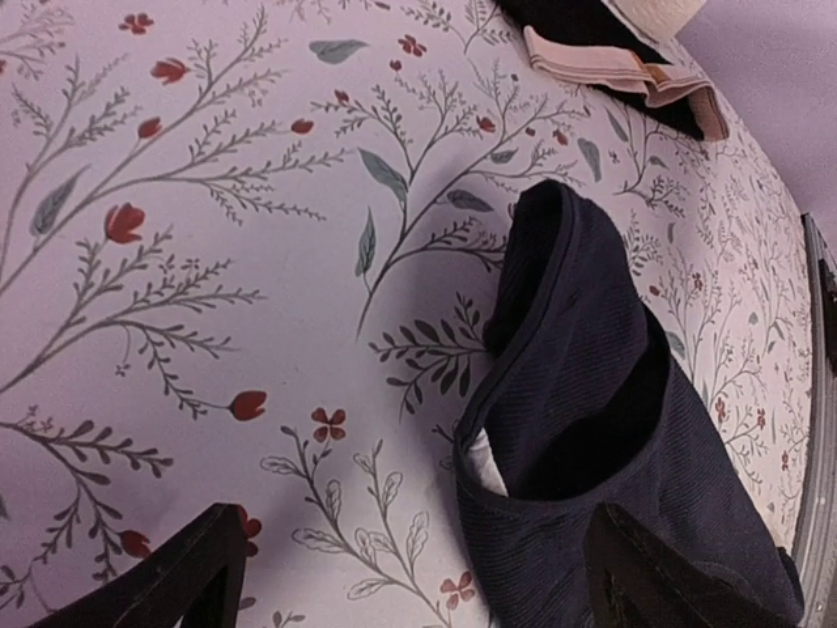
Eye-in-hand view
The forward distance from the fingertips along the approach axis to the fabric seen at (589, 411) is 7 centimetres.
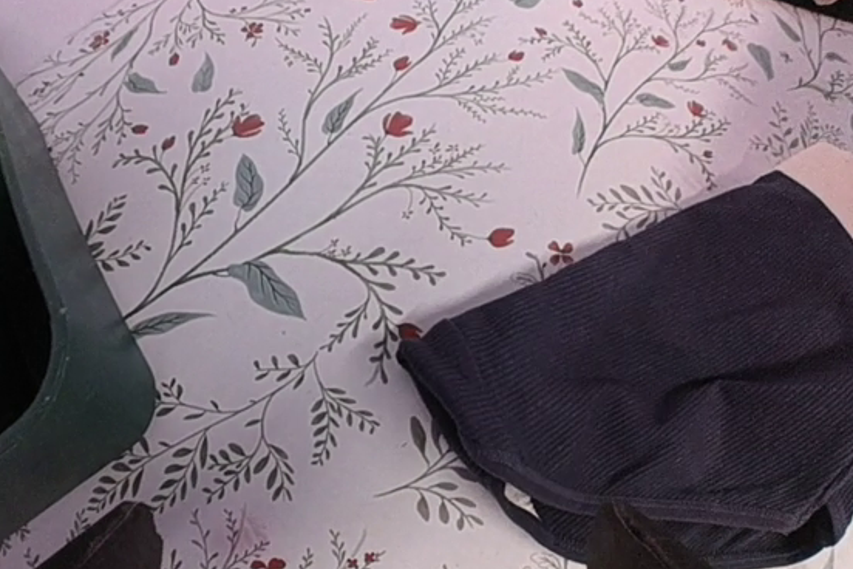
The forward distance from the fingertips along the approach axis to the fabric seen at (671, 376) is 8 centimetres.
